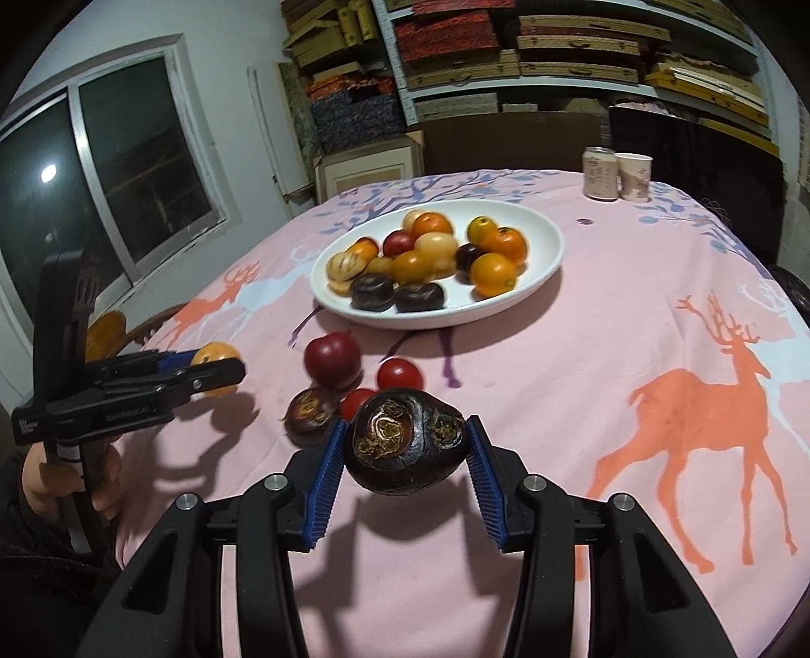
Prompt: Does the dark purple fruit at (406,439) have a width larger than 9 cm? Write 1 for yes and 0 for no.
Response: 0

Prompt: Which of the dark purple fruit at (406,439) and the white plate at (544,238) is at the greater distance from the camera?
Response: the white plate

